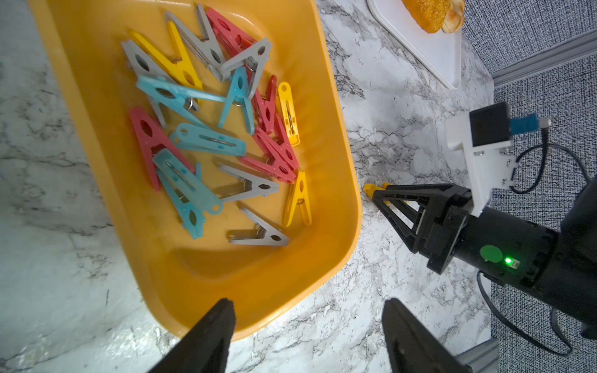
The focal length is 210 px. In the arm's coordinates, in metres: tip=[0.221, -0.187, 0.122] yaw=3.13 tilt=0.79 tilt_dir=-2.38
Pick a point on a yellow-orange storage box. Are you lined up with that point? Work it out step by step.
Yellow-orange storage box: at (258, 290)
Spot straight below the gripper: (232, 257)
Error right in the picture ≈ 0.011 m
Error up in the picture ≈ -0.019 m
Picture right, in the arm's axes = (cos(yaw), sin(yaw)) = (cos(3.13), sin(3.13)) = (-1.000, 0.012)
Picture up, in the arm's axes = (-sin(yaw), cos(yaw)) = (-0.012, -1.000)
Move = error right × picture right + error up × picture up = 0.011 × (-1.000, 0.012) + (-0.019) × (-0.012, -1.000) = (-0.011, 0.019) m
New position = tip + move = (0.221, -0.187) + (-0.011, 0.019) = (0.210, -0.168) m
Length of the move = √((-0.011)² + 0.019²) = 0.022 m
Lined up (within 0.02 m)? 0.022 ≥ 0.02, so no
